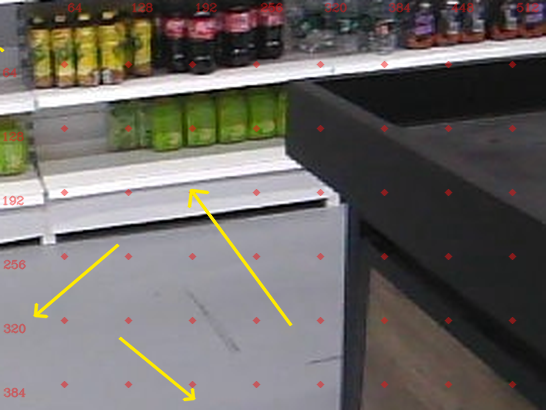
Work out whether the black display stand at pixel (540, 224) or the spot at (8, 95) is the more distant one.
spot at (8, 95)

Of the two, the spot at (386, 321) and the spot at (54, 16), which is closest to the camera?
spot at (386, 321)

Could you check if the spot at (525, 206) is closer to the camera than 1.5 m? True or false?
True

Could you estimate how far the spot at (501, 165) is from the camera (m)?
1.1

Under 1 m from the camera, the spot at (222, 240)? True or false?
False

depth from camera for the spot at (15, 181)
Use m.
2.9

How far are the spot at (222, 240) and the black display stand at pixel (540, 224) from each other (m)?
2.1

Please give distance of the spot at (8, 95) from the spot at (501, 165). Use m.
2.0

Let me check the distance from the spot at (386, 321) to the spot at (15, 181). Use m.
1.9

